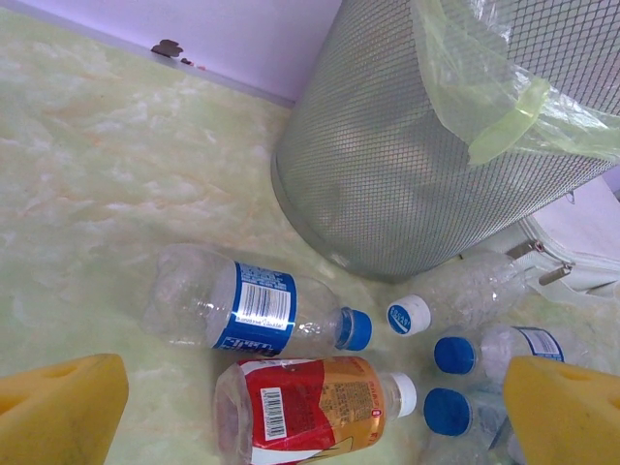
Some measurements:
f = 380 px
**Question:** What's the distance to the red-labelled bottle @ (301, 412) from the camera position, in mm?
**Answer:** approximately 206 mm

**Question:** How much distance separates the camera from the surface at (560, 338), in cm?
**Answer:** approximately 35.3 cm

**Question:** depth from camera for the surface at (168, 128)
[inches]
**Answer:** approximately 13.7 in

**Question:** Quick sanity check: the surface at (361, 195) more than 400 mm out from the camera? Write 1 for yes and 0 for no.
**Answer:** 0

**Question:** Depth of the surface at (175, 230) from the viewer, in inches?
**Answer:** approximately 11.6 in

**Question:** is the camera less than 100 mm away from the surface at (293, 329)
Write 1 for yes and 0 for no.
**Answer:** 0

